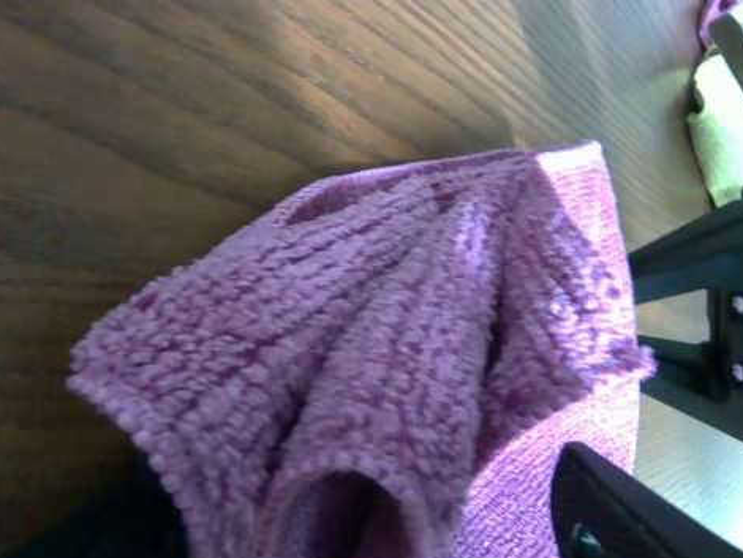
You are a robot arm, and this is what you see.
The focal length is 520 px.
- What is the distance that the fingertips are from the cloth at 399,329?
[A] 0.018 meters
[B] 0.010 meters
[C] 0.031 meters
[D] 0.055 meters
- C
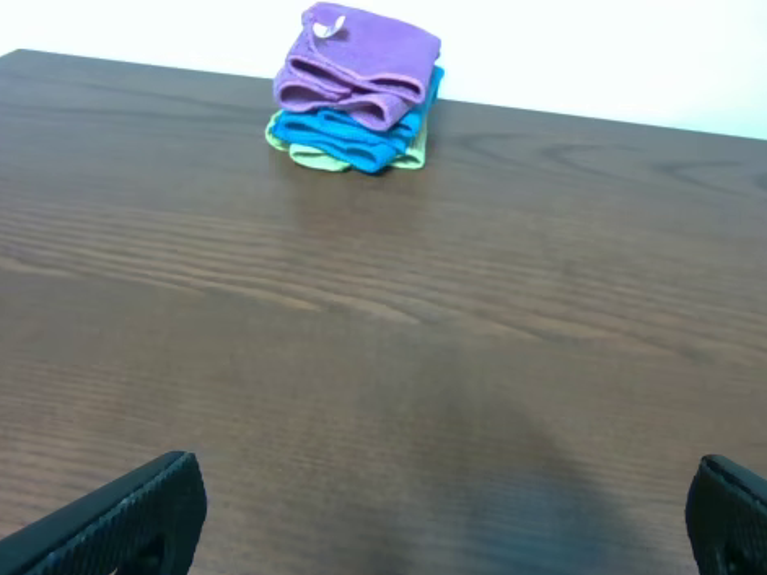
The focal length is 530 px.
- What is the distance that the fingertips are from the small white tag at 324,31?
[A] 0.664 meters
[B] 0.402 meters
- B
